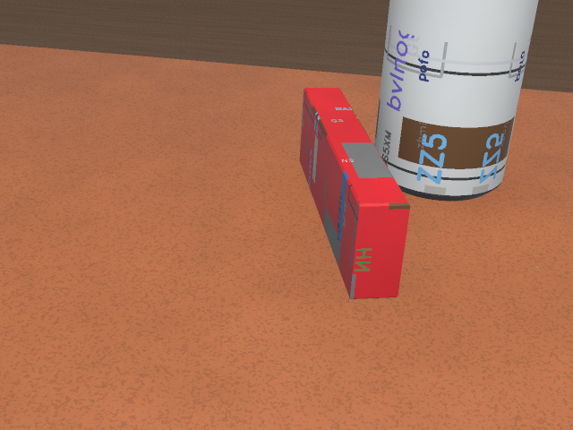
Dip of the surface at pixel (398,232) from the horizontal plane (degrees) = 90
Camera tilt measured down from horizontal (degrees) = 28
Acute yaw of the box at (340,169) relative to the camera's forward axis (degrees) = 9
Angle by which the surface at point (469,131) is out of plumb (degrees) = 0
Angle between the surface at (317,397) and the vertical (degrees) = 90
